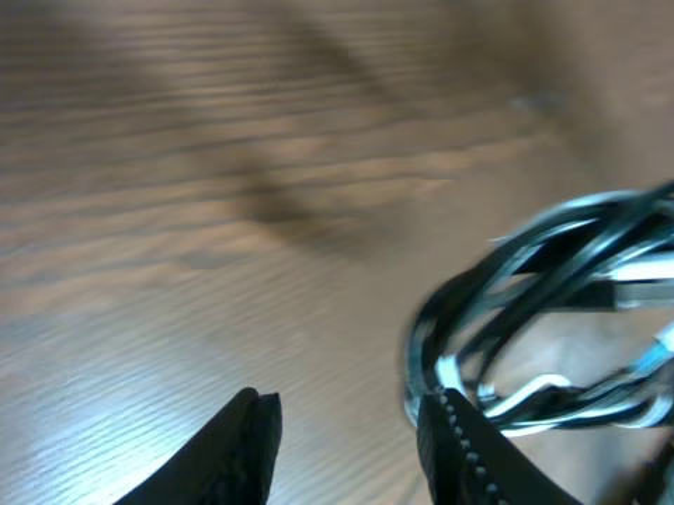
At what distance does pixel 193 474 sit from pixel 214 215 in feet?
0.637

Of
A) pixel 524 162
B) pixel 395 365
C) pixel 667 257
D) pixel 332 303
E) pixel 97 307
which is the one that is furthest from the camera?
pixel 524 162

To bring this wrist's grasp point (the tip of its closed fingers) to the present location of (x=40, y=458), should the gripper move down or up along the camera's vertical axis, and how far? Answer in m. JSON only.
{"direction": "down", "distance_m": 0.054}

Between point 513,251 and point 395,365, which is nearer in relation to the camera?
point 513,251

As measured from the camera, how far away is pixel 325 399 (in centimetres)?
27.5

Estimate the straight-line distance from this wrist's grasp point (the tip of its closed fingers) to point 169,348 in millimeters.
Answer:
158

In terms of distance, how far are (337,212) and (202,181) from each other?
0.279 ft

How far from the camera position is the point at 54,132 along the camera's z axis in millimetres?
205

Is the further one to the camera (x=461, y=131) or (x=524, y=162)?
(x=524, y=162)

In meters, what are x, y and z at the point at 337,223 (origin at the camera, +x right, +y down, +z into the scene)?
(0.001, -0.018, 0.286)

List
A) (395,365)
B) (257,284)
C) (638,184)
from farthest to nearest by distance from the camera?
1. (638,184)
2. (395,365)
3. (257,284)

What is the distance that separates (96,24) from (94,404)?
0.177m

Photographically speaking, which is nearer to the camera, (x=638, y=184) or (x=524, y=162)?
(x=524, y=162)

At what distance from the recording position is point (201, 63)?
0.799 feet

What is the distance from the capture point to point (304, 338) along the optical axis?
26.9 cm

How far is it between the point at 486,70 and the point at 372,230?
0.187 metres

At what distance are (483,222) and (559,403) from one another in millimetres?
223

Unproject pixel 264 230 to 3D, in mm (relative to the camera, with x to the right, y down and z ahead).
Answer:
(-40, -12, 259)

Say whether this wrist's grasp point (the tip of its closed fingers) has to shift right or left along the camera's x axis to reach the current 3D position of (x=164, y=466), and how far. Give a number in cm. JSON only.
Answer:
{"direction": "left", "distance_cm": 2.6}

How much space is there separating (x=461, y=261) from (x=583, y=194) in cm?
19.9

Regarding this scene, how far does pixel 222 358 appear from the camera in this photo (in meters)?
0.242

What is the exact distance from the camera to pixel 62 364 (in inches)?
7.97

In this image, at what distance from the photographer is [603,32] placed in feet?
1.618

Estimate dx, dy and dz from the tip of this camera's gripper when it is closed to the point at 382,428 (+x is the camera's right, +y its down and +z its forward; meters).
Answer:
(0.028, 0.082, 0.204)

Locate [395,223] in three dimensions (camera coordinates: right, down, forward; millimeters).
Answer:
(40, -20, 312)

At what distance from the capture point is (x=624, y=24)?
52.5 centimetres

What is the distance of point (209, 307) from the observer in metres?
0.239
